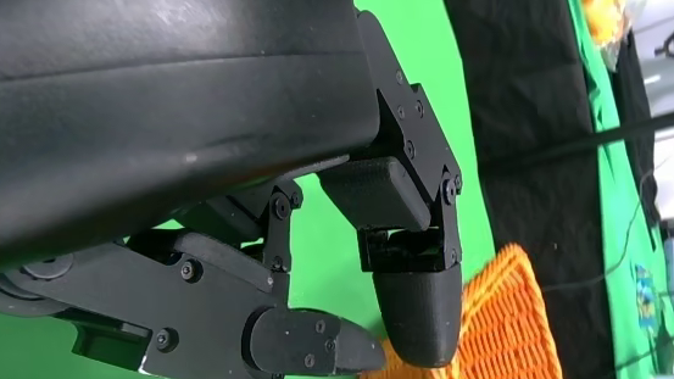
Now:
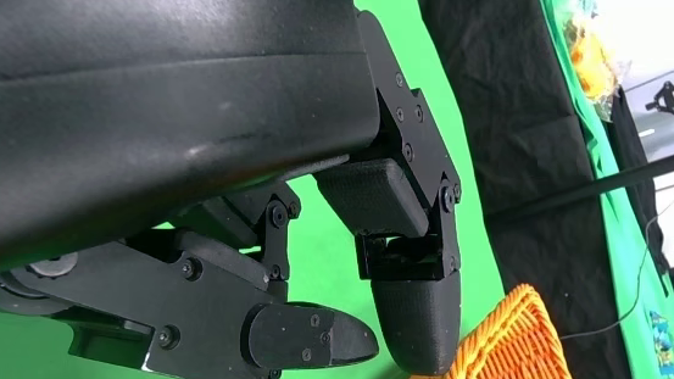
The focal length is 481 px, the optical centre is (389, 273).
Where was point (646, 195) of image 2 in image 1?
[645, 147]
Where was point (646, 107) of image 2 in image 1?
[655, 53]
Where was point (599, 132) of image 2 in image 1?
[602, 81]
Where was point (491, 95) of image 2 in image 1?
[495, 36]
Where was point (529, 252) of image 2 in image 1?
[522, 202]
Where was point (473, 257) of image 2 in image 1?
[465, 211]
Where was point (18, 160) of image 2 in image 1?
on the gripper
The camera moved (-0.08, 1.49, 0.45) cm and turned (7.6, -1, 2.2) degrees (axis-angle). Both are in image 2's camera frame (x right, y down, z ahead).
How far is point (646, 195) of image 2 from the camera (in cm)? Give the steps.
In image 1: (645, 147)
Lens distortion: small
Corrected for the turn = (645, 147) rotated by (-7.6, 1, -2.2) degrees = (645, 203)
Disparity in y = 203 - 195 = 8 px, too small to triangulate
Depth: about 106.9 cm
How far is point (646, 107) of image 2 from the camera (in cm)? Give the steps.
In image 1: (655, 53)
Lens distortion: small
Corrected for the turn = (655, 53) rotated by (-7.6, 1, -2.2) degrees = (645, 115)
Disparity in y = 115 - 107 = 8 px, too small to triangulate
Depth: about 122.4 cm
